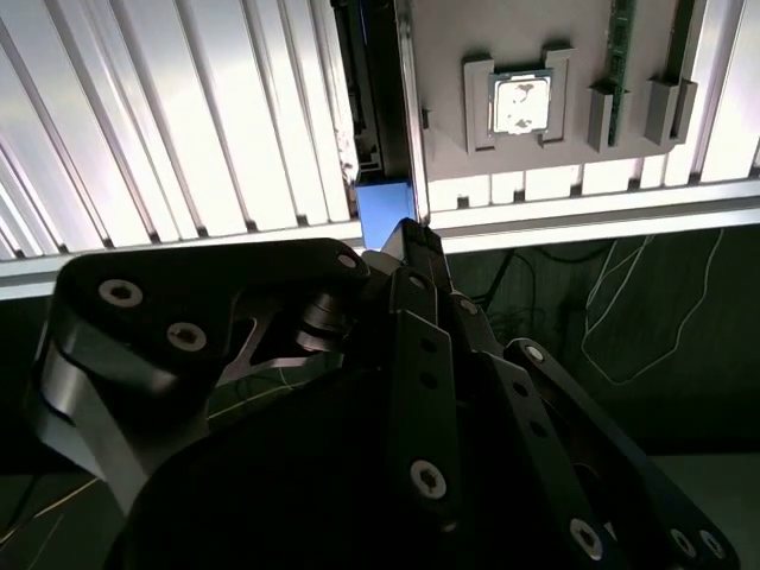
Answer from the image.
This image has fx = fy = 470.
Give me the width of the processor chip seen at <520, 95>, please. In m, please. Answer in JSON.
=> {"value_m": 0.035}
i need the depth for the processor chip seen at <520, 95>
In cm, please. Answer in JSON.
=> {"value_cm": 28.1}
